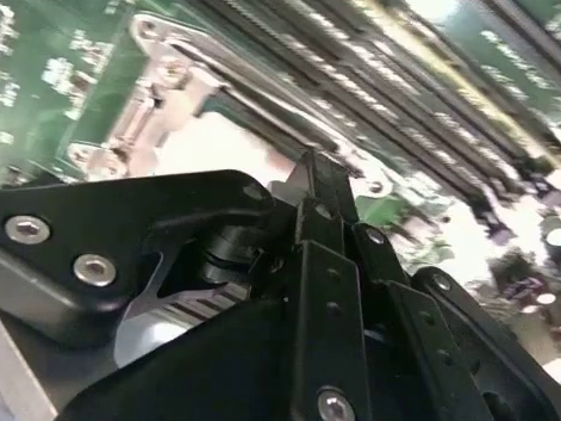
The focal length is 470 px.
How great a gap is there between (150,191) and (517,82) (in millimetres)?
121

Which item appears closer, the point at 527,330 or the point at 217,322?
the point at 217,322

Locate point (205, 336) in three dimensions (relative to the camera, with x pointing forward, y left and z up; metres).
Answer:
(0.075, 0.012, -0.020)

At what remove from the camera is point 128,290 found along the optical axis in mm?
72

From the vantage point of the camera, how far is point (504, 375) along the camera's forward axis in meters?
0.096

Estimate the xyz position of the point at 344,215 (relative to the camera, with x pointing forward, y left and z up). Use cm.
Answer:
(13.6, -1.9, -0.1)

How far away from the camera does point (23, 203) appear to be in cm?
7.6

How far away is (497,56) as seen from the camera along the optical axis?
14.4 cm

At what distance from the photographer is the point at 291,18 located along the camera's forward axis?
140mm

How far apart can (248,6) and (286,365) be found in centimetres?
10.8

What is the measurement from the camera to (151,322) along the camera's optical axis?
222mm

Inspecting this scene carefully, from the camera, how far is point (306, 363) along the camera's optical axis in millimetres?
68

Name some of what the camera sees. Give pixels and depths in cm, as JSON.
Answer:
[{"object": "pale cpu", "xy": [230, 140], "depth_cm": 15.9}]

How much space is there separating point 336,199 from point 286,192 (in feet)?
0.052

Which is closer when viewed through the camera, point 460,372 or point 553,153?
point 460,372

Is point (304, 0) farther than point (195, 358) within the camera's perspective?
Yes

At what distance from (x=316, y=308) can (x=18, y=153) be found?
14.8 cm

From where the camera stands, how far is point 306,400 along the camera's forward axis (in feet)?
0.206
